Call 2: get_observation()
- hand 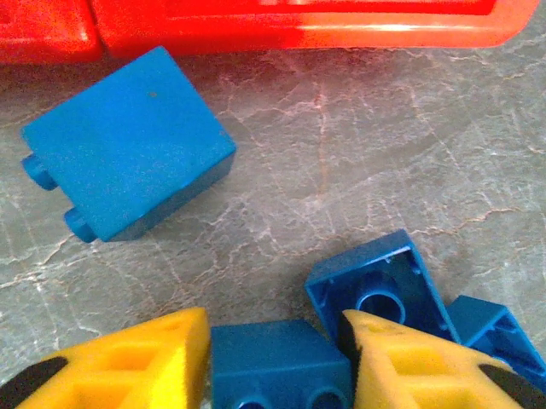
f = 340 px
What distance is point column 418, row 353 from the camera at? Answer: 2.8 inches
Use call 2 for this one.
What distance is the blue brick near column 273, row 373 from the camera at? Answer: 2.9 inches
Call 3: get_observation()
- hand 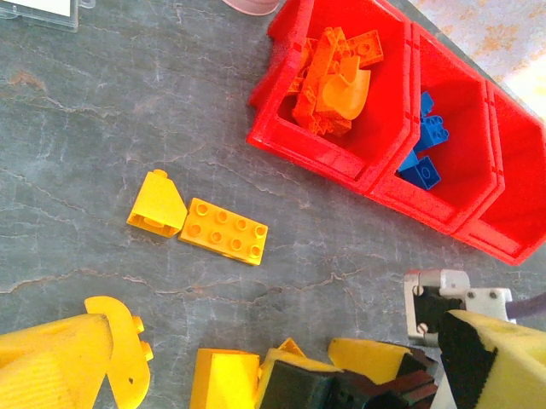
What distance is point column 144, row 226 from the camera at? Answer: 8.9 inches
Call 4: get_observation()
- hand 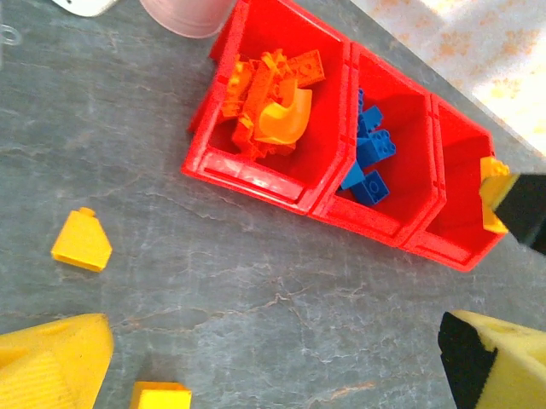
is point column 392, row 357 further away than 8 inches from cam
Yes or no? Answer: Yes
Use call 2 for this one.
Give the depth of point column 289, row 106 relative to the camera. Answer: 4.7 inches
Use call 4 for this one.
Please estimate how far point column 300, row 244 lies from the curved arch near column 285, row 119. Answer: 4.7 inches
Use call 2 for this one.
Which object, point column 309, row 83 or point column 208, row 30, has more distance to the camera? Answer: Point column 309, row 83
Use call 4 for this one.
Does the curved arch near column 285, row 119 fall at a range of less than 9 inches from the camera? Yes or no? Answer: No
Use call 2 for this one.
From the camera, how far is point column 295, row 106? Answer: 4.7 inches
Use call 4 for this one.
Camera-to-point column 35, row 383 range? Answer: 2.6 inches
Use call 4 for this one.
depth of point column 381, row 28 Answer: 20.7 inches
